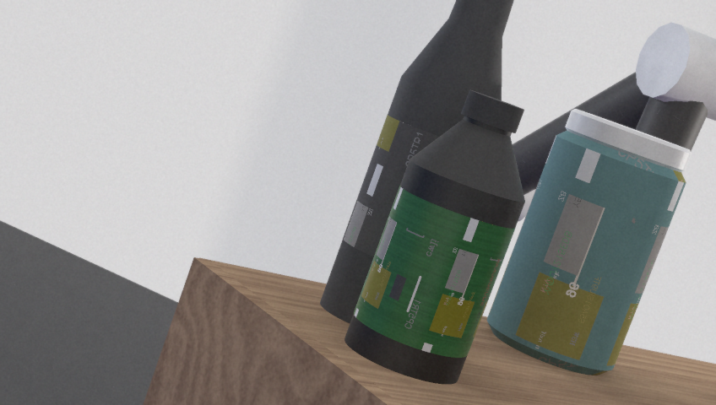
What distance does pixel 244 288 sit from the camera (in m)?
0.741

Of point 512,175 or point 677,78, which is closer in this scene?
point 512,175

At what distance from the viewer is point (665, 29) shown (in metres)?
1.246

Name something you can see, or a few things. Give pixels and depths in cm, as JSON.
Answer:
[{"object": "jar", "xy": [588, 244], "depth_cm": 81.8}]

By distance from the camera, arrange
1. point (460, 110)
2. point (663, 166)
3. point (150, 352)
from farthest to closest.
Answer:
1. point (150, 352)
2. point (663, 166)
3. point (460, 110)

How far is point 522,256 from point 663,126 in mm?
448

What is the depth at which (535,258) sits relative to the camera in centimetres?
83.4

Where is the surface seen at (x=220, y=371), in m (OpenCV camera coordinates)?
(-0.074, 0.091, 0.727)

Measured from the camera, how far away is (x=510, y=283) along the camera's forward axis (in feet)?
2.786

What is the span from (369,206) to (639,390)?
0.233 m

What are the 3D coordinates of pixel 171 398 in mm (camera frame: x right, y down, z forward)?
(-105, 111, 761)

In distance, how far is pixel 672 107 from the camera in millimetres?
1238

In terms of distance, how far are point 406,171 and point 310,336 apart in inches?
3.84

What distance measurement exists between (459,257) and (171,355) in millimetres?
196

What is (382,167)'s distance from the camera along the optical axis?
74.6cm

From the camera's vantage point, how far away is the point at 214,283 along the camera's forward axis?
2.461ft

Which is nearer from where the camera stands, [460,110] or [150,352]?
[460,110]

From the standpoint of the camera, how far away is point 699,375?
98.4 centimetres
